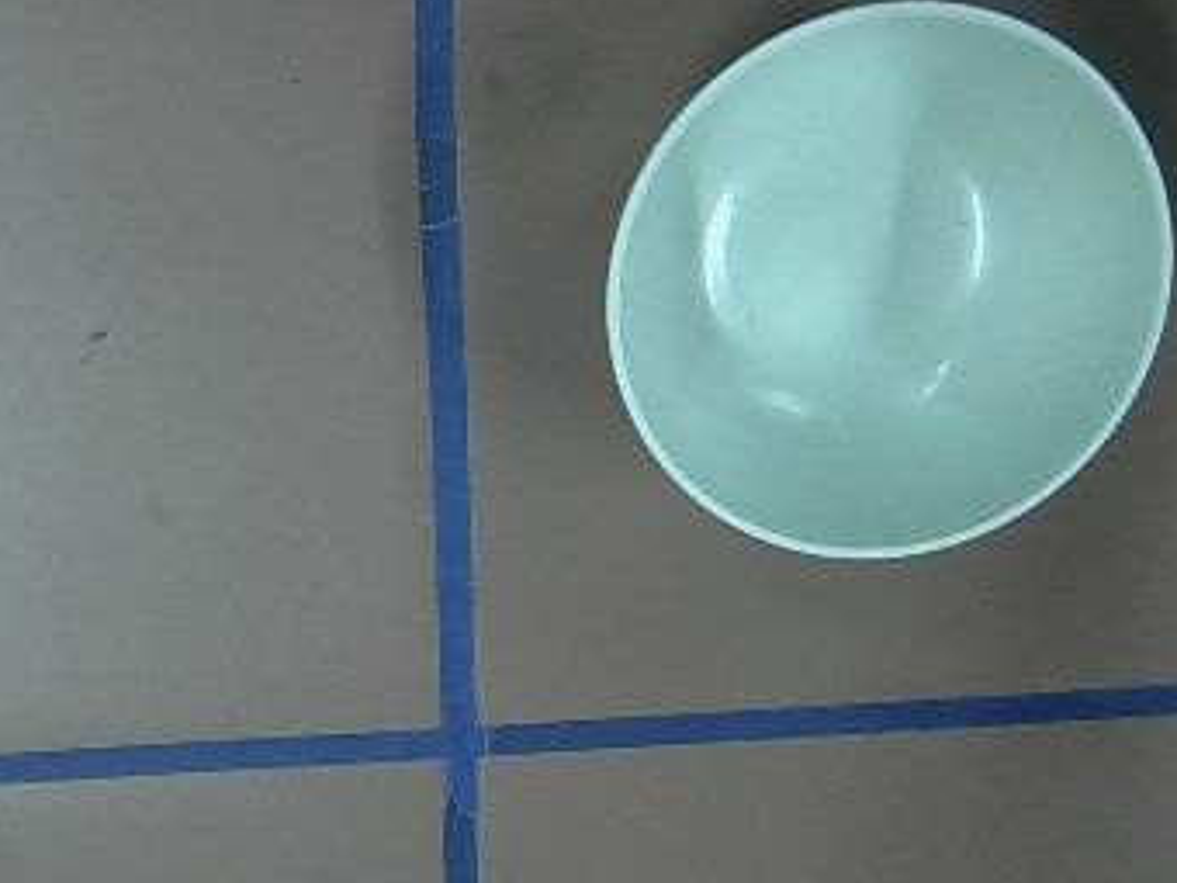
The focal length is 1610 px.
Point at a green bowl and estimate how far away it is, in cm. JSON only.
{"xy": [884, 296], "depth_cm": 42.9}
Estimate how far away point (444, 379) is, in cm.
44.0
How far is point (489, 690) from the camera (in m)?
0.470
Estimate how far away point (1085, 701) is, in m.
0.478
